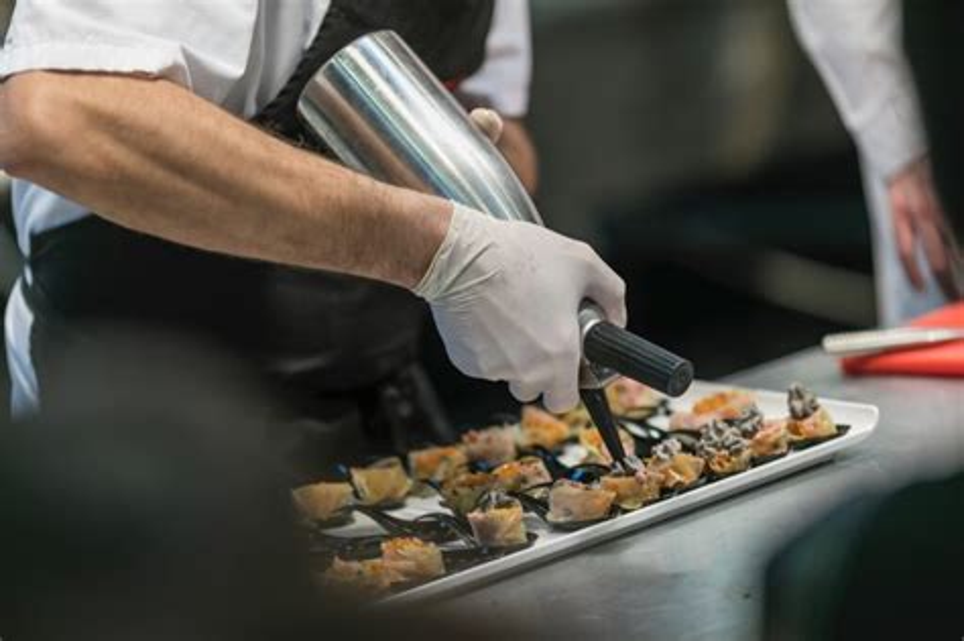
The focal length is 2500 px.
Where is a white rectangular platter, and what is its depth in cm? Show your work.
Position in the image: (647, 513)
Edge pixels: (387, 599), (875, 416)
Apparent size = sqrt((875 - 387)^2 + (599 - 416)^2) = 521 px
Actual size: about 38.4 cm
Depth = focal length * actual size / apparent size = 2500 * 38.4 / 521 = 184.3 cm
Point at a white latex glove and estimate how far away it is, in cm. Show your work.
Position in the image: (517, 304)
Edge pixels: (448, 235), (578, 363)
Apparent size = sqrt((578 - 448)^2 + (363 - 235)^2) = 182 px
Actual size: about 13.4 cm
Depth = focal length * actual size / apparent size = 2500 * 13.4 / 182 = 184.1 cm
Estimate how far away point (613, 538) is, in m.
1.808
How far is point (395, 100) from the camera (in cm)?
187.5
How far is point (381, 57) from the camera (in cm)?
189.3
